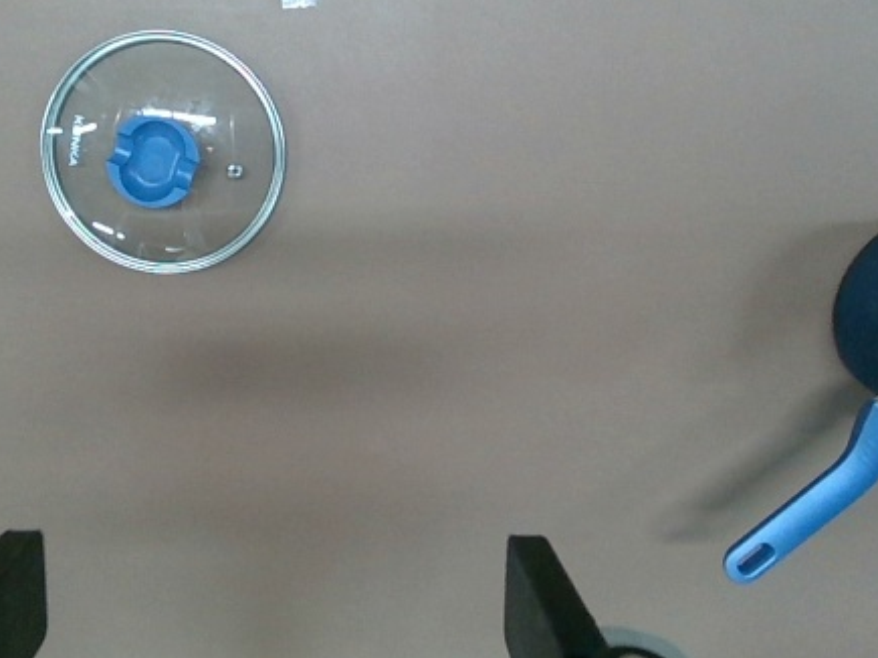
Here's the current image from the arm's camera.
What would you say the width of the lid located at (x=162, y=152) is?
172 millimetres
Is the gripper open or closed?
It is open.
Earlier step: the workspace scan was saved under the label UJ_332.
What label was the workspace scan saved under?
UJ_332
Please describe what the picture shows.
A round glass lid with a blue knob lies at the upper left of a plain greyish-brown surface, part of a dark pan with a blue handle shows at the right edge, and two dark gripper fingers are visible at the bottom.
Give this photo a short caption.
Cookware on a plain surface
